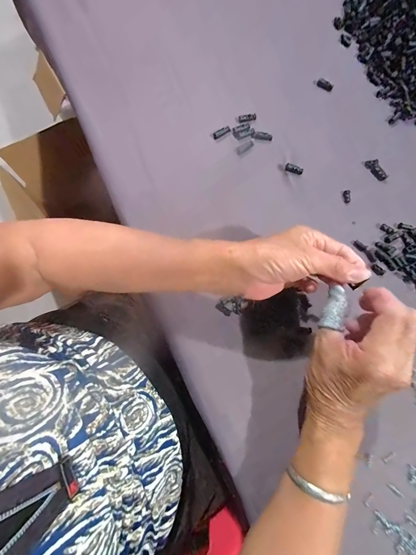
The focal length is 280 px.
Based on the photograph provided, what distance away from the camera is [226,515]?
0.413 meters

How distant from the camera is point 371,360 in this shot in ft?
0.727

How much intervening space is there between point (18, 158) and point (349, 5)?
0.741 m

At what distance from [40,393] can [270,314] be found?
24.7cm

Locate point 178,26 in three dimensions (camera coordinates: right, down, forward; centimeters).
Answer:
(-5.7, -48.1, 54.2)

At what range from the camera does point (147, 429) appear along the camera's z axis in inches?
11.64

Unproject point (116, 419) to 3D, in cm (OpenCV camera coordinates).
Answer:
(-9.1, 14.1, 28.2)

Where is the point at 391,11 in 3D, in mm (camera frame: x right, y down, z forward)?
(285, -412, 437)

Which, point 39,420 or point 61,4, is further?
point 61,4

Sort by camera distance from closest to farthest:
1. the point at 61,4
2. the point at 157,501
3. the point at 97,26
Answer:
the point at 157,501 → the point at 61,4 → the point at 97,26

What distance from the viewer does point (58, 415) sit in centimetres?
22.8

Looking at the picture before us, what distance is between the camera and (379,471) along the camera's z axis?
11.82 inches

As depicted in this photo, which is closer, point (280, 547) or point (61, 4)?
point (280, 547)

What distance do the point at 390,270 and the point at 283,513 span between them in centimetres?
29.9

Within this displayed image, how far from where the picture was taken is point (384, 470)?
11.87 inches

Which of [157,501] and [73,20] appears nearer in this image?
[157,501]

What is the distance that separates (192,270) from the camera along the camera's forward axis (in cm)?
26.7

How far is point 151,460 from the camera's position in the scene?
29.1 cm

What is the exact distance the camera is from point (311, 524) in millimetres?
258

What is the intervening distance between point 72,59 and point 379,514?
44.78 inches

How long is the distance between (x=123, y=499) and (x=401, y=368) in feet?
0.852

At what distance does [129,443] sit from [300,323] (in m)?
0.227

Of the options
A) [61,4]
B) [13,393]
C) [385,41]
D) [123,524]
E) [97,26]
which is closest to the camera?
[13,393]
